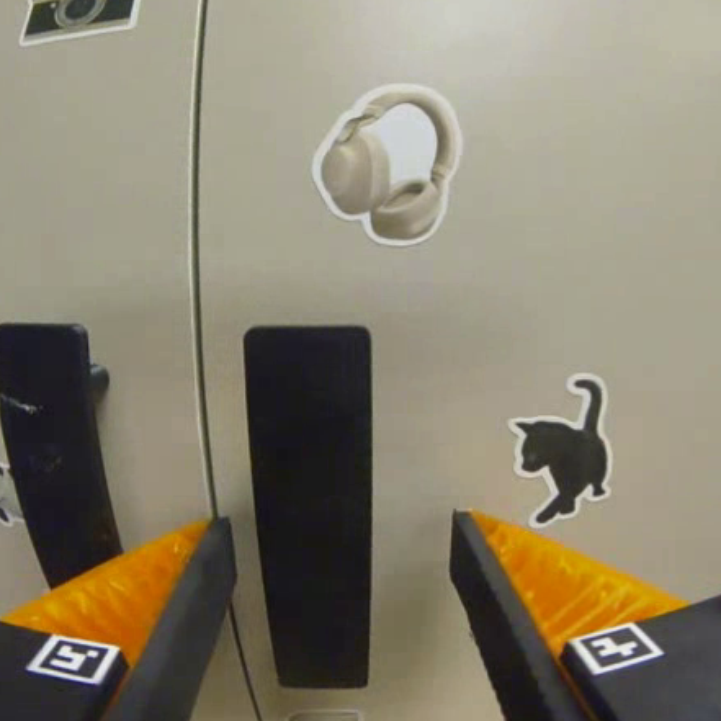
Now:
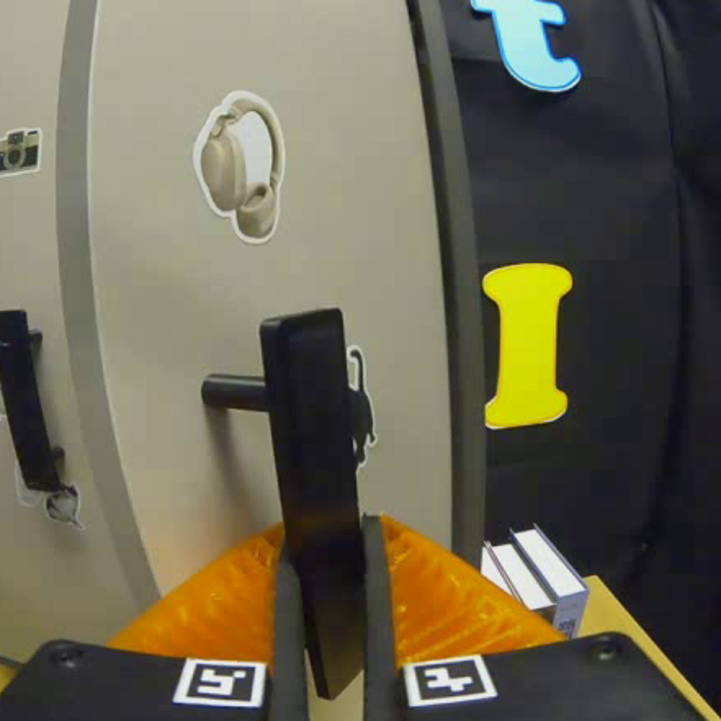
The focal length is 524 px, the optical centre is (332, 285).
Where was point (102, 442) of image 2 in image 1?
moved
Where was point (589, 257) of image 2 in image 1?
hidden
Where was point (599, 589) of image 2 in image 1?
hidden
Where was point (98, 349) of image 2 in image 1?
moved
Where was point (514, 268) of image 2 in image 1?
hidden
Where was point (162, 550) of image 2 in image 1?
moved
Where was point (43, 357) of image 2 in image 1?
[91, 392]
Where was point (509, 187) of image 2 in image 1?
hidden
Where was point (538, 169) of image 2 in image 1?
hidden
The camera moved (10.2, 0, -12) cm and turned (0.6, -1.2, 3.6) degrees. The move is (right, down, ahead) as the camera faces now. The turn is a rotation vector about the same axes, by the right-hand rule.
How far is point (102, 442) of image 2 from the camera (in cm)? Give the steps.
Match in image 1: it moved, so can't triangulate
Estimated depth ≈ 10.4 cm
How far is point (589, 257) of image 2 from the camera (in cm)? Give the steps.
Match in image 1: hidden, so can't triangulate
Estimated depth ≈ 82.2 cm
